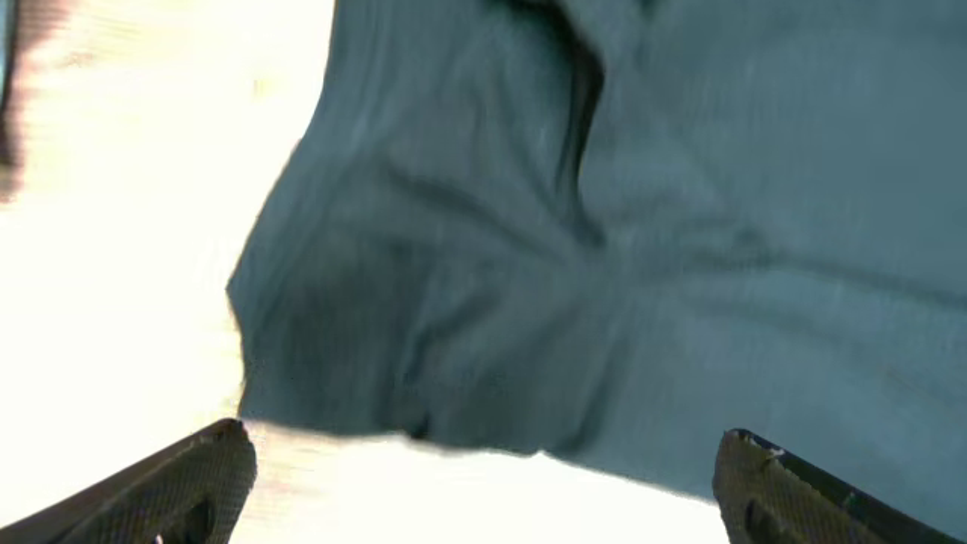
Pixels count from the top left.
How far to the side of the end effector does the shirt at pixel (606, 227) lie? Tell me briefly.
About 5.7 cm right, I think.
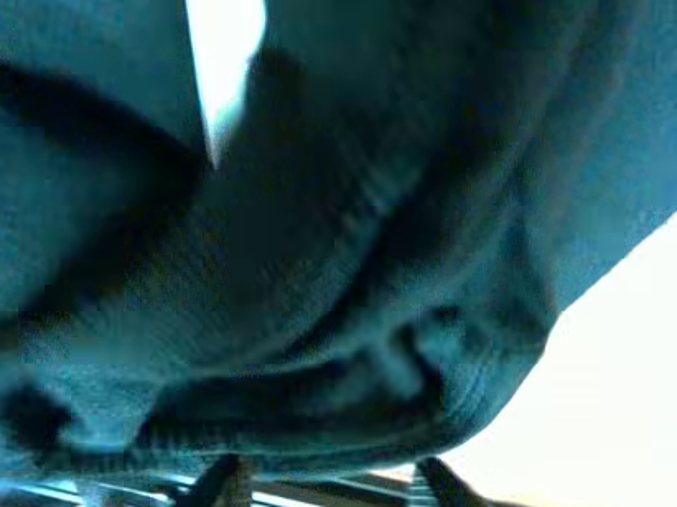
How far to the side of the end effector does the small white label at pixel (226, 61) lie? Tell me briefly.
About 1.9 cm left, I think.
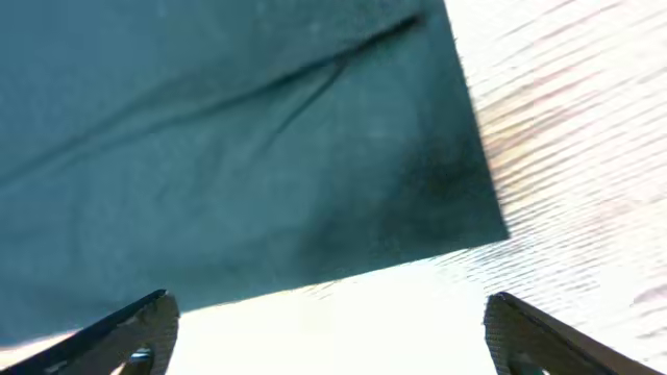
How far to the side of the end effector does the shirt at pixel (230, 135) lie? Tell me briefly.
About 5.8 cm left, I think.
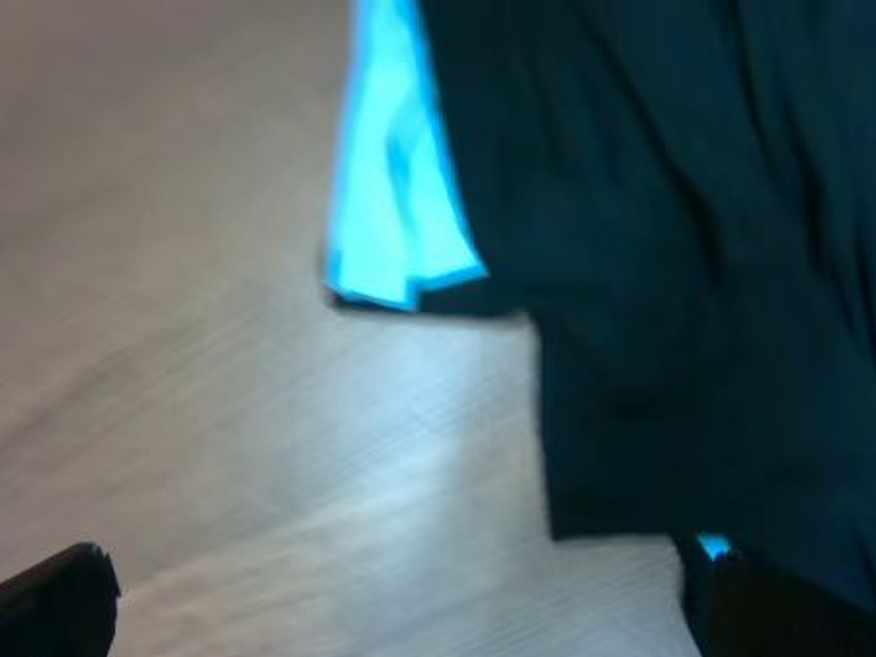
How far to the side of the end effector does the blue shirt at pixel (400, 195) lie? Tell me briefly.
About 0.6 cm left, I think.
